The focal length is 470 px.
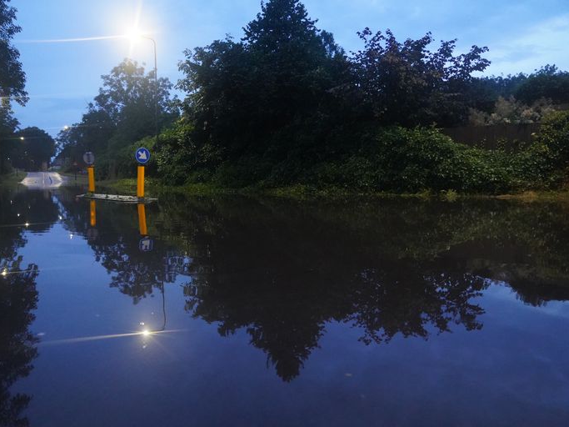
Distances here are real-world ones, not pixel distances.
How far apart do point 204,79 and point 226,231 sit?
1962 centimetres

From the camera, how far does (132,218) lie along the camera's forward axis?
12.9 m

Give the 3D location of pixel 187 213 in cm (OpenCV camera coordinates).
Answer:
(-300, -1, 1444)

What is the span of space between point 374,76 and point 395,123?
2.36 meters

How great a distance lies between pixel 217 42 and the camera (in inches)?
1083

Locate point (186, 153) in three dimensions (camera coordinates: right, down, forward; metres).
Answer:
(-7.04, -4.32, 33.62)

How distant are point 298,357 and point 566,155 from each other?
56.6ft

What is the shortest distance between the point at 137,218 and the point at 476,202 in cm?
1052

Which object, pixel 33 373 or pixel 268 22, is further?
pixel 268 22

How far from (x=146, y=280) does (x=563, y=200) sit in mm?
14537

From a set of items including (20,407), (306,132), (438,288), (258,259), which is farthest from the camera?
(306,132)

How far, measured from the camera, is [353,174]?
21.1 meters

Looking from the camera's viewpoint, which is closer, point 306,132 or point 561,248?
point 561,248

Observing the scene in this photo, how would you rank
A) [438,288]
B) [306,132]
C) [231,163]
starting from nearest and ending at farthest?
[438,288], [306,132], [231,163]

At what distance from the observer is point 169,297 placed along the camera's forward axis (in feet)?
16.9

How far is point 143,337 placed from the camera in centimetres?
391

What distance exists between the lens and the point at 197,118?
30.5 m

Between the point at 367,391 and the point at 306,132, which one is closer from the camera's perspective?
the point at 367,391

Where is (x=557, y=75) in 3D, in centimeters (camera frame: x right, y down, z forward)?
(1891, -955, 3292)

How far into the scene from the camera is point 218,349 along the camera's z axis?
3.63 meters

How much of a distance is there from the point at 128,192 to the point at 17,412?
26208 mm

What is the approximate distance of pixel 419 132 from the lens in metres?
20.2

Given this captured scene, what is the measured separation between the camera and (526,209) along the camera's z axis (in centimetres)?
1306
